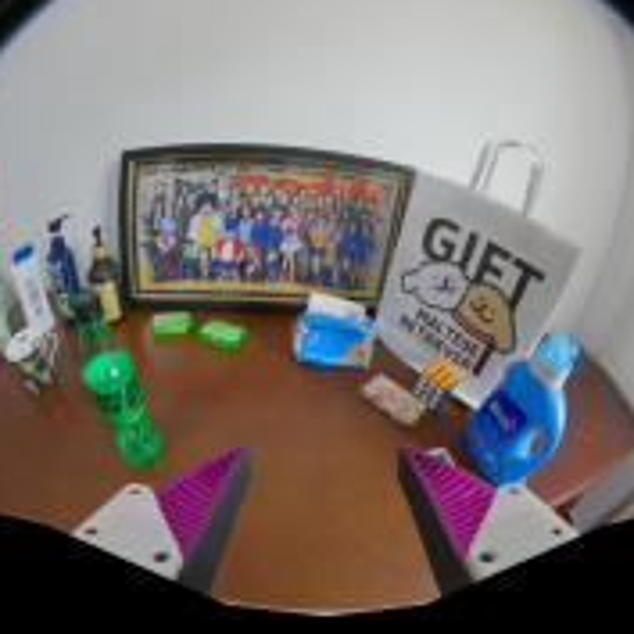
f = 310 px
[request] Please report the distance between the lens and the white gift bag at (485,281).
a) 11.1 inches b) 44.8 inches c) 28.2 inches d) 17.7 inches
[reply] d
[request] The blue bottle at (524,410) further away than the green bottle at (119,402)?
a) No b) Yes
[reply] b
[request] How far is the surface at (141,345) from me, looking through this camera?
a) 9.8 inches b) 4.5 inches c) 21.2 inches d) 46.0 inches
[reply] c
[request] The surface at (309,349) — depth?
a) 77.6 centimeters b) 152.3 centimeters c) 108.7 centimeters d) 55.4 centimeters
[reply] d
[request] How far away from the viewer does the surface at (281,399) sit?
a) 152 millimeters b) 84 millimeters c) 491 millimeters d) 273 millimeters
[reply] c
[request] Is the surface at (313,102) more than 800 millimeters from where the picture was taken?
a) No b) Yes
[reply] a
